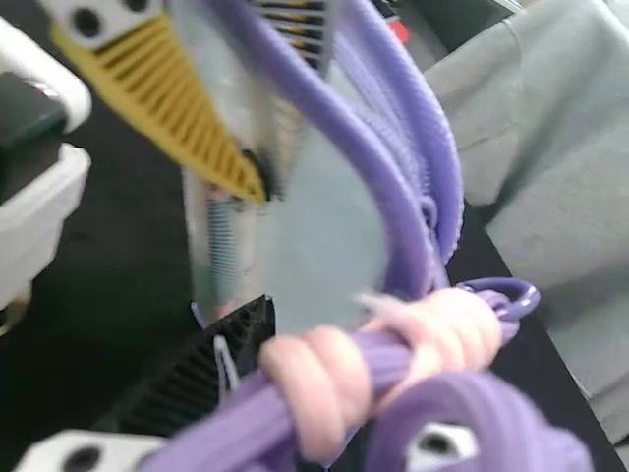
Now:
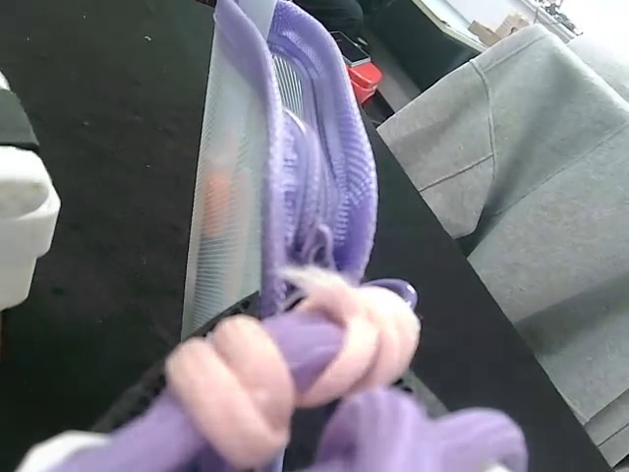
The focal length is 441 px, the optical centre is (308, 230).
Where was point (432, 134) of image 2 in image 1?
[459, 97]
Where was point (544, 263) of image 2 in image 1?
[563, 237]
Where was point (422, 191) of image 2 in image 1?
hidden
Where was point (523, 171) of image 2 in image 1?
[550, 141]
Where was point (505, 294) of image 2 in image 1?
[520, 266]
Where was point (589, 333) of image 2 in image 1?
[601, 310]
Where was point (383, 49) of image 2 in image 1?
[412, 6]
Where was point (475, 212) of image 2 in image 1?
[497, 182]
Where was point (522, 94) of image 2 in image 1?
[557, 60]
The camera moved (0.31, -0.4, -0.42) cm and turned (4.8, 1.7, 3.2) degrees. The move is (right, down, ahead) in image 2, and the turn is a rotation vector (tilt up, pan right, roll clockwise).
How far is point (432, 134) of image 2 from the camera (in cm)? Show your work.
Same point in image 1: (459, 97)
Lens distortion: small
With the camera's turn undone = (459, 97) rotated by (-4.8, -1.7, -3.2) degrees = (435, 130)
Disparity in y = 130 - 134 = -4 px, too small to triangulate
Depth ~ 72.9 cm
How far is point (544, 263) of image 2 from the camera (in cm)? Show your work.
Same point in image 1: (563, 237)
Lens distortion: small
With the camera's turn undone = (563, 237) rotated by (-4.8, -1.7, -3.2) degrees = (548, 260)
Disparity in x = 548 - 544 = 4 px, too small to triangulate
Depth ~ 63.4 cm
